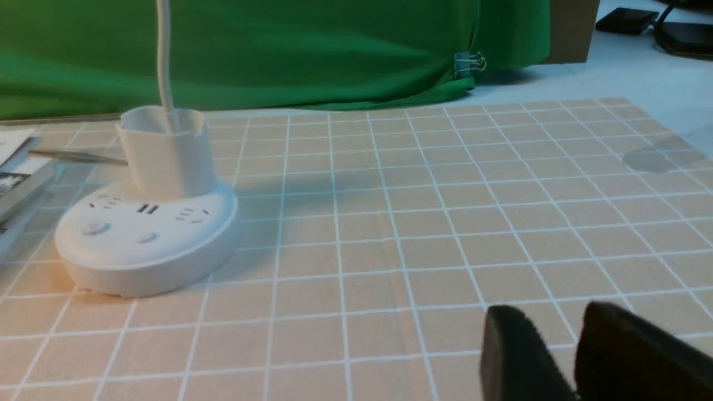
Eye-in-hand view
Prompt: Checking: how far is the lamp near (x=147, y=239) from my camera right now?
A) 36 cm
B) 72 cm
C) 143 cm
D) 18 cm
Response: A) 36 cm

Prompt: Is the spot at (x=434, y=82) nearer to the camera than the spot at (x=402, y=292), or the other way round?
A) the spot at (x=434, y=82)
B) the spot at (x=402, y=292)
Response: B) the spot at (x=402, y=292)

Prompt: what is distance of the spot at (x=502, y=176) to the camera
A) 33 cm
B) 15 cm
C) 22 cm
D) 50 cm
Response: D) 50 cm

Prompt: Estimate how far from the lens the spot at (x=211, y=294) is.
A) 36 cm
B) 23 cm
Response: A) 36 cm

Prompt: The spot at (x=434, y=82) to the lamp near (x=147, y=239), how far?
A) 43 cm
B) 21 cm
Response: A) 43 cm

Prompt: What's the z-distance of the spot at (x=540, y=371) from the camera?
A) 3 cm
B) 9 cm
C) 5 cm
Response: B) 9 cm

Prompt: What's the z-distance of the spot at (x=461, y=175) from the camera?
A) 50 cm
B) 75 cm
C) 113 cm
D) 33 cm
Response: A) 50 cm

